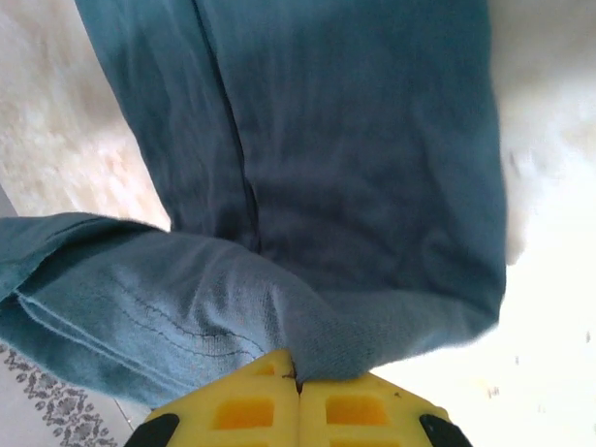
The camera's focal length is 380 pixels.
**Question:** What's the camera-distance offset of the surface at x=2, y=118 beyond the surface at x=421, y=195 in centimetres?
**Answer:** 27.4 centimeters

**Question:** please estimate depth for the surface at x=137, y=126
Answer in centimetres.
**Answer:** 25.5 centimeters

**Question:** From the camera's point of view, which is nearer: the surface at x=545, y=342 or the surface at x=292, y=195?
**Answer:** the surface at x=545, y=342

